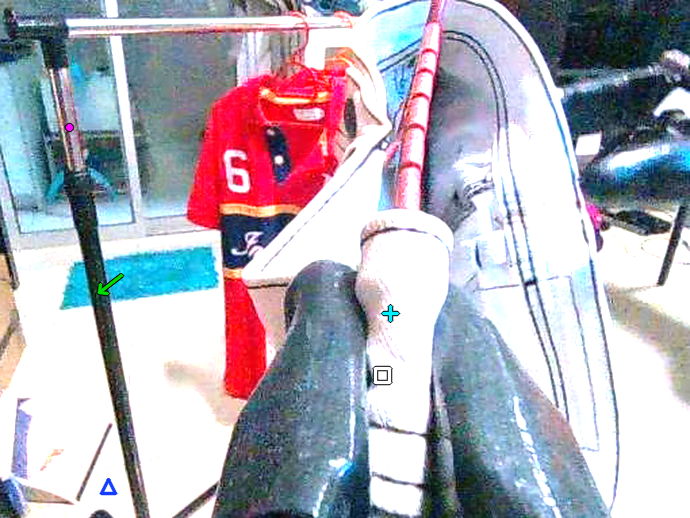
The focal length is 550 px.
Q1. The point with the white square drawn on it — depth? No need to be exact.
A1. 7 cm.

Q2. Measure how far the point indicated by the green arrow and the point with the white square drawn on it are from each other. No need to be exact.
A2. 75 cm.

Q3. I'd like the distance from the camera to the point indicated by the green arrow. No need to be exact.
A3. 74 cm.

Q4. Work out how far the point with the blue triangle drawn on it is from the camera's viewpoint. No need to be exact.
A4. 111 cm.

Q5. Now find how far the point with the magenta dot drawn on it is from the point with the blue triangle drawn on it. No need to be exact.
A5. 78 cm.

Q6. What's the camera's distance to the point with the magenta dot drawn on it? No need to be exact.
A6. 65 cm.

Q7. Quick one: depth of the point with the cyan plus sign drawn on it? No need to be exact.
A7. 8 cm.

